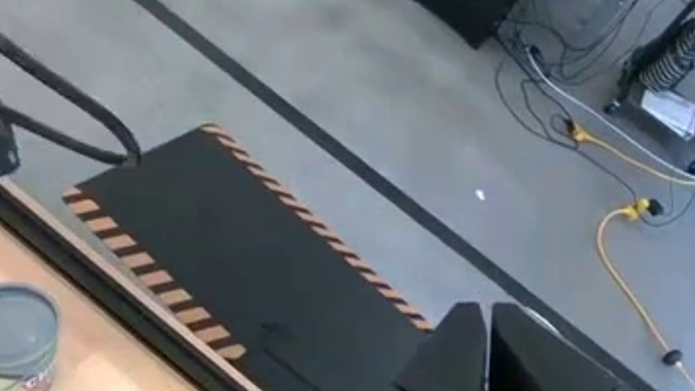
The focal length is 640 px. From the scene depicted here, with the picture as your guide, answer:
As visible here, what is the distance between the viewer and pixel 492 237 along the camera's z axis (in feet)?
6.879

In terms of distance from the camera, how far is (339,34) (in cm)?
247.4

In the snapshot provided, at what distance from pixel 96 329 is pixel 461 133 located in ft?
6.490

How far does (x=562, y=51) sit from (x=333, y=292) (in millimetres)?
1908

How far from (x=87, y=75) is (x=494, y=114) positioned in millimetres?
1490

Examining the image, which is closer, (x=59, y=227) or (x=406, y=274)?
(x=59, y=227)

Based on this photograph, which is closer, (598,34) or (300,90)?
(300,90)

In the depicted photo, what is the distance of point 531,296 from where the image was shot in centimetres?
199.8

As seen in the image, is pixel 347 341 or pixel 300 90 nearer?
pixel 347 341

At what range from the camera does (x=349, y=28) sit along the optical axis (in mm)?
2532

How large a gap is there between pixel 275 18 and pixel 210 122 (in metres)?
0.630

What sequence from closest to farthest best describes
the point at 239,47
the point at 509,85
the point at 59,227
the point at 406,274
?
the point at 59,227 < the point at 406,274 < the point at 239,47 < the point at 509,85

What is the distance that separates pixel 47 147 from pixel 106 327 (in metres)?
1.226

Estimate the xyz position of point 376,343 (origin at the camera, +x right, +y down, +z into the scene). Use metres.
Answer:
(0.080, 0.387, 1.633)

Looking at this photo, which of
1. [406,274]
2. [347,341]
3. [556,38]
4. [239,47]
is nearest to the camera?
[347,341]

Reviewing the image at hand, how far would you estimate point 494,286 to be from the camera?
77.27 inches

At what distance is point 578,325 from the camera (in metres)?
1.993

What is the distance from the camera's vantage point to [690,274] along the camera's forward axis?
94.79 inches

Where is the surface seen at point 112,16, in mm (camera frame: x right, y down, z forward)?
(-709, -545, 2052)

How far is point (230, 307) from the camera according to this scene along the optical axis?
1542mm

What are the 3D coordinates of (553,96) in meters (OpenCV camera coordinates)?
(0.943, -0.452, 2.823)

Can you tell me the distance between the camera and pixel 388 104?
232.9 centimetres

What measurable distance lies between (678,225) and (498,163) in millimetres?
918
